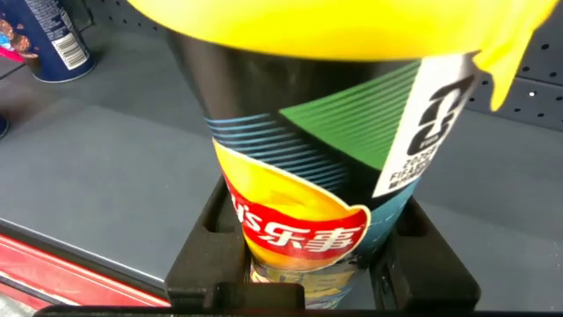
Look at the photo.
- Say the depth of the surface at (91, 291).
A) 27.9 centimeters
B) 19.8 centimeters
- B
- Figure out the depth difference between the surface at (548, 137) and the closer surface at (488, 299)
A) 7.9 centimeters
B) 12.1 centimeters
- B
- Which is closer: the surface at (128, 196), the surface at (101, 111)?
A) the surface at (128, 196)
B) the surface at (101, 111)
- A
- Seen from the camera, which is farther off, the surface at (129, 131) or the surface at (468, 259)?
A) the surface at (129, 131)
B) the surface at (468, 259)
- A
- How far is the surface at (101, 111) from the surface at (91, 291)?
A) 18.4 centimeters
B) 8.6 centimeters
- A
